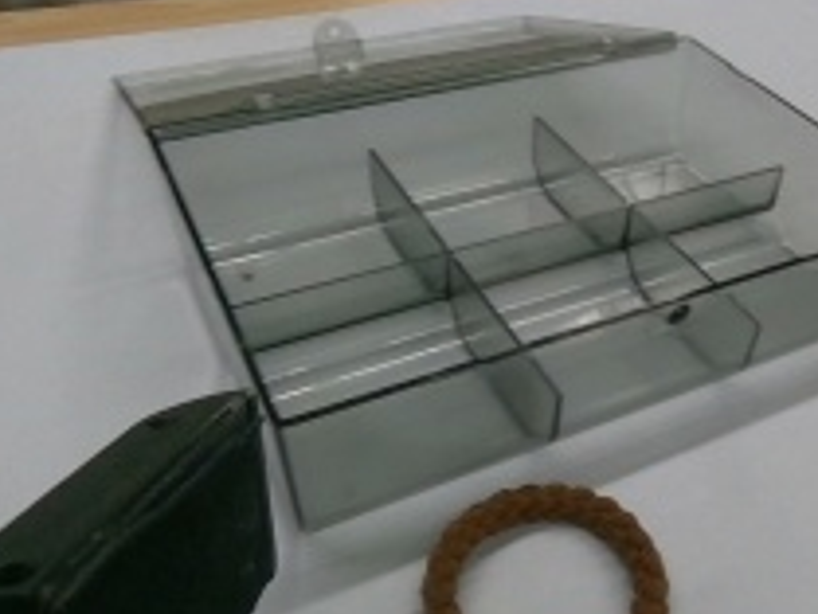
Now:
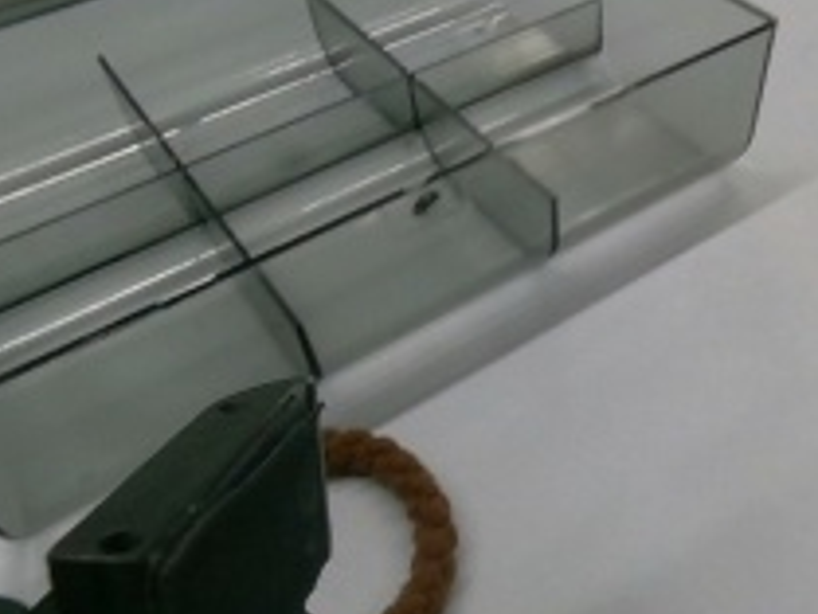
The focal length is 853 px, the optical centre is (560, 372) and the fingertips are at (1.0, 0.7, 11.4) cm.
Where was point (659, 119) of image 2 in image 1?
out of view
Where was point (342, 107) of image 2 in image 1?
[564, 224]
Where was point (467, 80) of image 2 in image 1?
[671, 218]
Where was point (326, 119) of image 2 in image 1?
[552, 232]
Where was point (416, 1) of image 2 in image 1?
[603, 143]
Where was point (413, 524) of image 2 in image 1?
[631, 572]
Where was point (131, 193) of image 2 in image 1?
[395, 268]
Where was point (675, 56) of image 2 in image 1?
out of view
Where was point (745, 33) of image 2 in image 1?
out of view
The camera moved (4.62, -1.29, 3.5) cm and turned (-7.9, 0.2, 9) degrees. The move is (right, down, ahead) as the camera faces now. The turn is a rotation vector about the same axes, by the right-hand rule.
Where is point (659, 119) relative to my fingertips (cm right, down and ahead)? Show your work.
Same point in image 1: out of view, so can't triangulate
Depth ≈ 18.2 cm
Right of the camera = (x - centre x) · depth / focal length = (659 - 560) · 18.2 / 853 = 2.1 cm
Down from the camera = (y - centre y) · depth / focal length = (119 - 372) · 18.2 / 853 = -5.4 cm
Offset = (right, down, depth) - fingertips = (2.1, -5.4, 18.2) - (1.0, 0.7, 11.4) = (1.1, -6.1, 6.8) cm
Is that point where the fingertips would close? no
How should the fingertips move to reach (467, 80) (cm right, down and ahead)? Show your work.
Same point in image 1: (671, 218)
Lens distortion: small
With the camera's turn undone = (671, 218) rotated by (7.9, -0.2, -9) degrees = (636, 77)
Shift in x = 636 - 467 = 169 px
Pixels from centre = 636 - 560 = 76 px
Depth = (focal length · move right - pixels from centre · move ahead) / shift = (853 · 4.62 - 76 · 3.5) / 169 = (3940.86 - 266) / 169 = 3674.86 / 169 = 21.7 cm
Right of the camera = (x - centre x) · depth / focal length = (467 - 560) · 21.7 / 853 = -2.4 cm
Down from the camera = (y - centre y) · depth / focal length = (80 - 372) · 21.7 / 853 = -7.4 cm
Offset = (right, down, depth) - fingertips = (-2.4, -7.4, 21.7) - (1.0, 0.7, 11.4) = (-3.4, -8.1, 10.3) cm
Is that point where the fingertips would close? no
